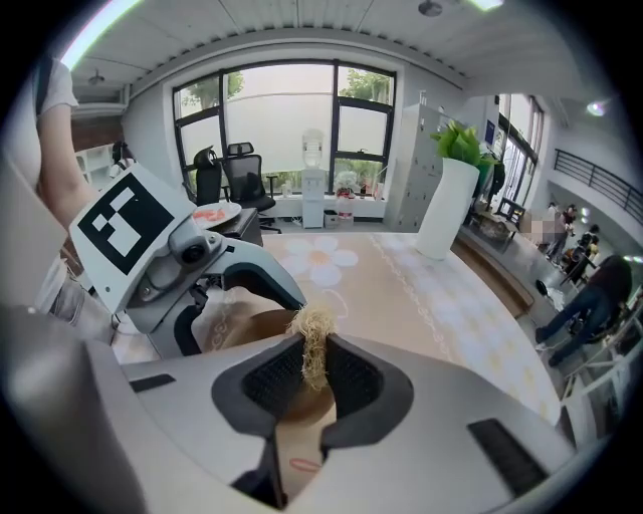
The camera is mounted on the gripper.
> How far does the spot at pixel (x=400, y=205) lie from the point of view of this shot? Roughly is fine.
75 inches
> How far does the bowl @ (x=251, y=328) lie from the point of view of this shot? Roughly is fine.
6 inches
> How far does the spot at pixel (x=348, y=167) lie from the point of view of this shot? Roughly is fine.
87 inches
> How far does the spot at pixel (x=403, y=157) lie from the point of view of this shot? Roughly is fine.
66 inches
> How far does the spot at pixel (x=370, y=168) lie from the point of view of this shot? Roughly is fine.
87 inches
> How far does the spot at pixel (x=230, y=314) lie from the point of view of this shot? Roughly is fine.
8 inches
